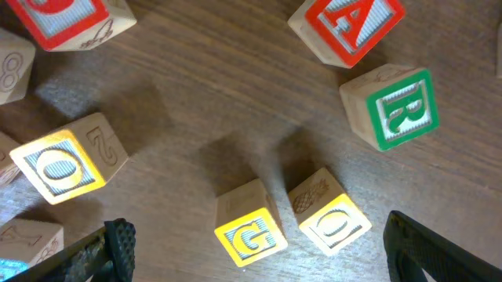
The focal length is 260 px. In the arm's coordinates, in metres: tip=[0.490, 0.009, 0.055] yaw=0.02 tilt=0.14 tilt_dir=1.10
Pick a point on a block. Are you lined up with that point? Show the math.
Block: at (248, 231)
Where the gripper would land: (243, 164)
Error right in the image ≈ 0.001 m
Error up in the image ≈ -0.025 m
Image right, in the arm's axes = (cos(yaw), sin(yaw)) = (cos(0.02), sin(0.02)) = (1.000, 0.020)
Image up, in the arm's axes = (-sin(yaw), cos(yaw)) = (-0.020, 1.000)
Move = error right * image right + error up * image up = 0.001 * (1.000, 0.020) + (-0.025) * (-0.020, 1.000) = (0.002, -0.025) m
Goal = tip + move = (0.490, 0.009) + (0.002, -0.025) = (0.492, -0.016) m
Length of the move = sqrt(0.002^2 + (-0.025)^2) = 0.025 m
Lined up (within 0.02 m)? 0.025 >= 0.02, so no
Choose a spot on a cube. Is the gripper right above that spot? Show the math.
Cube: at (333, 223)
Where the gripper would land: (243, 164)
Error right in the image ≈ 0.047 m
Error up in the image ≈ -0.022 m
Image right, in the arm's axes = (cos(yaw), sin(yaw)) = (cos(0.02), sin(0.02)) = (1.000, 0.020)
Image up, in the arm's axes = (-sin(yaw), cos(yaw)) = (-0.020, 1.000)
Move = error right * image right + error up * image up = 0.047 * (1.000, 0.020) + (-0.022) * (-0.020, 1.000) = (0.047, -0.021) m
Goal = tip + move = (0.490, 0.009) + (0.047, -0.021) = (0.537, -0.012) m
Length of the move = sqrt(0.047^2 + (-0.021)^2) = 0.051 m
Lined up (within 0.02 m)? 0.051 >= 0.02, so no
